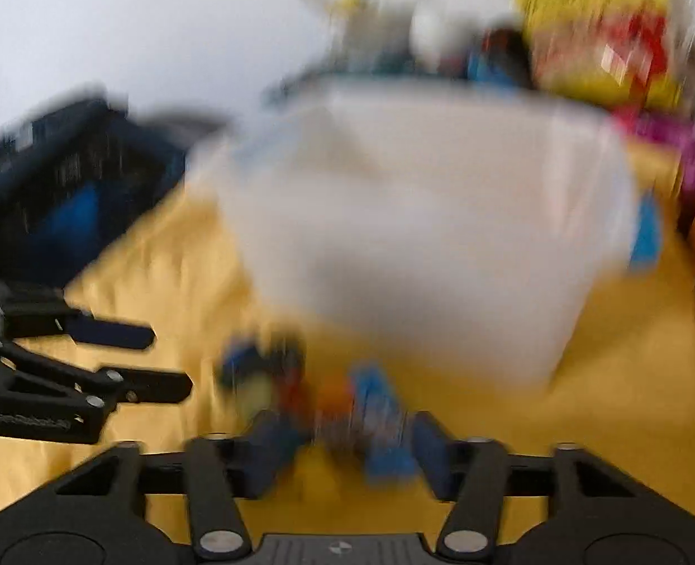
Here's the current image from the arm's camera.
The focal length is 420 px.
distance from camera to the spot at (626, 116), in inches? Close to 16 in.
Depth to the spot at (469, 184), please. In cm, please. It's roughly 35 cm from the lens.
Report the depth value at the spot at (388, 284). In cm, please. That's 25 cm.
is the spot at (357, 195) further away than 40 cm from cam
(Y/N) N
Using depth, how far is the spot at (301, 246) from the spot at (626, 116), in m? 0.44 m
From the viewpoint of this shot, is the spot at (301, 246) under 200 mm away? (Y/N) N
